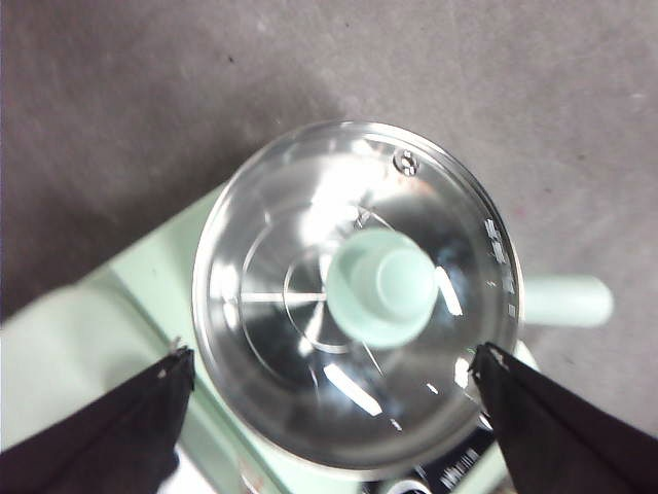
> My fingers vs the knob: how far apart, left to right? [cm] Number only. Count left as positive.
-1.6
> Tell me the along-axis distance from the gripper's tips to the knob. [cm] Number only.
5.1
